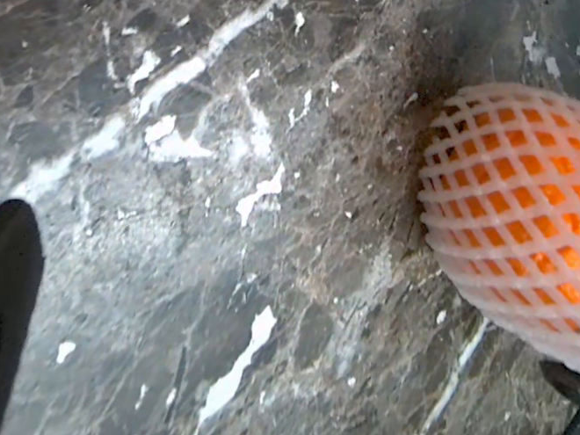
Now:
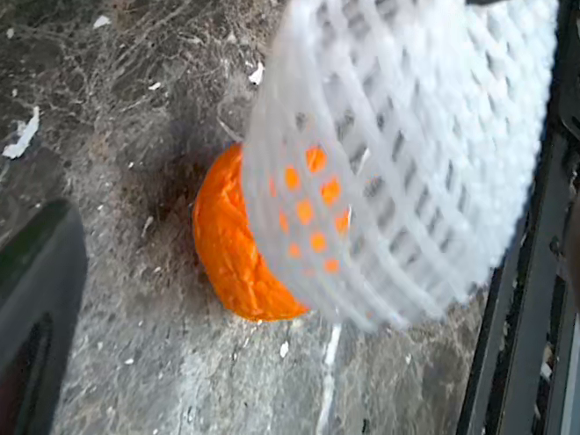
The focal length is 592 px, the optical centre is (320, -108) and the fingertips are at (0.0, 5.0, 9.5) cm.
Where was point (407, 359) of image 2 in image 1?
[506, 416]
